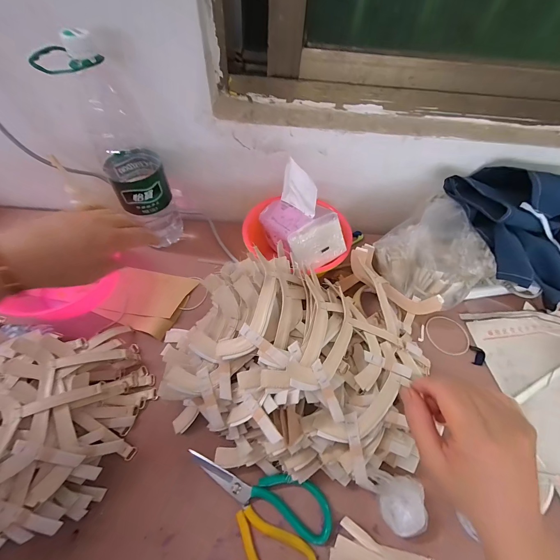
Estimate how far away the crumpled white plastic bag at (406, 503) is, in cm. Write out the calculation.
Edge pixels: (405, 475), (405, 538)
Real size ≈ 7.7 cm
Apparent size = 538 - 475 = 63 px
Focal length ≈ 280 px
Distance = focal length * real size / apparent size = 280 * 7.7 / 63 = 34.2 cm
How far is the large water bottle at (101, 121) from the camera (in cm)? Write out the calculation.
Edge pixels: (50, 45), (178, 241)
Real size ≈ 37.6 cm
Apparent size = sqrt((178 - 50)^2 + (241 - 45)^2) = 234 px
Distance = focal length * real size / apparent size = 280 * 37.6 / 234 = 45.0 cm
